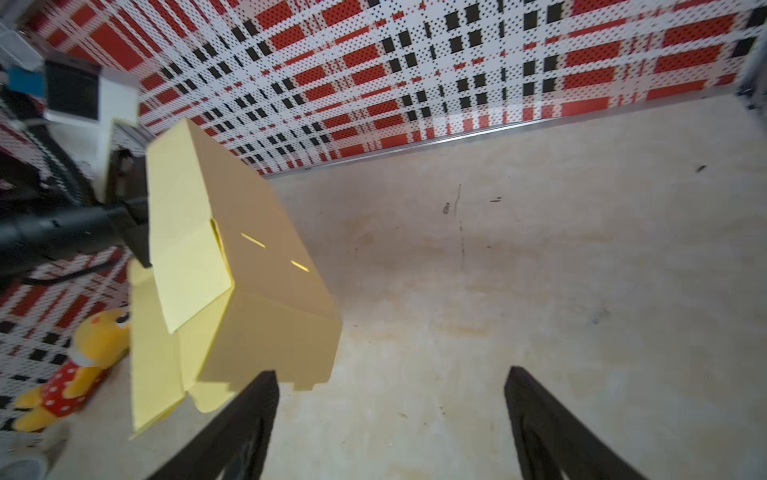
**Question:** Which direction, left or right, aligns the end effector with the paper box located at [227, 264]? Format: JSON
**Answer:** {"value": "left"}

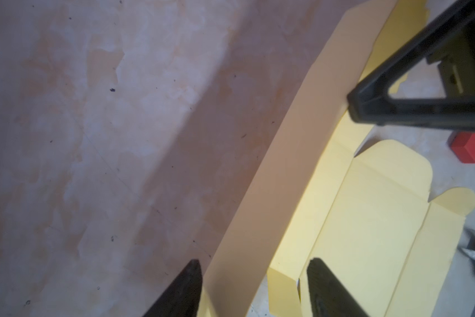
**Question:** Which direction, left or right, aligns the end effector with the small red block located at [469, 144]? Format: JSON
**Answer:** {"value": "right"}

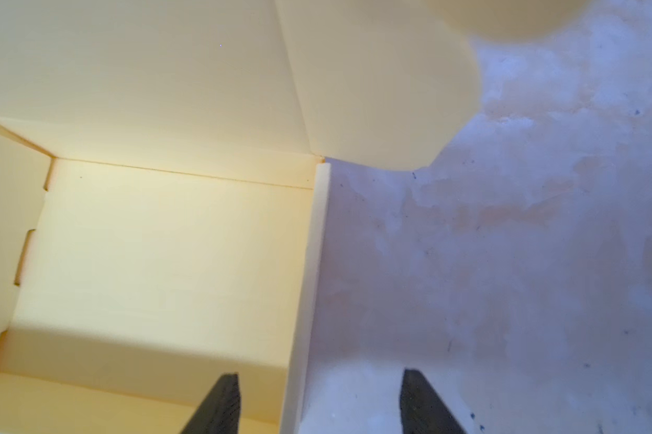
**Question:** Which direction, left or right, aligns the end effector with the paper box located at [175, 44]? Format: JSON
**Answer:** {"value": "left"}

